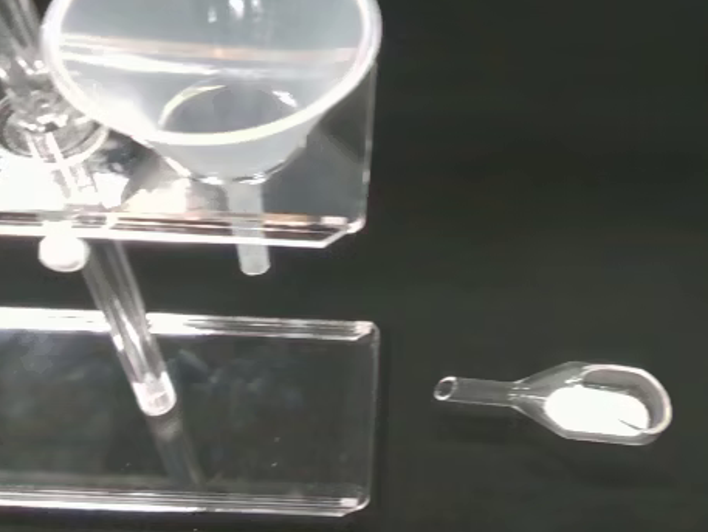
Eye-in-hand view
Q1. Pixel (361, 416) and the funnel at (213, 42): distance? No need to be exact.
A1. 0.20 m

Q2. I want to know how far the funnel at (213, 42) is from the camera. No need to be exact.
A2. 0.30 m

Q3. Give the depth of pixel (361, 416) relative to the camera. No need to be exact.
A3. 0.43 m

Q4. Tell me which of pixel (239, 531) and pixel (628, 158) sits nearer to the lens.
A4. Pixel (239, 531)

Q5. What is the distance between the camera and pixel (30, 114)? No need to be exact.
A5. 0.29 m

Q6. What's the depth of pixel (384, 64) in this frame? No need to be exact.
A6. 0.58 m

